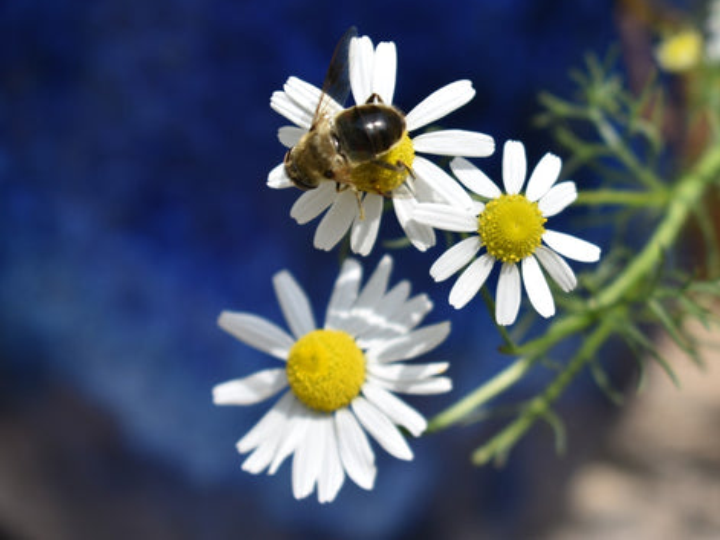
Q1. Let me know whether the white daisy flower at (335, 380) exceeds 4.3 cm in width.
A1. no

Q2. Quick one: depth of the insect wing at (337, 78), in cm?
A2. Somewhere near 14.1 cm.

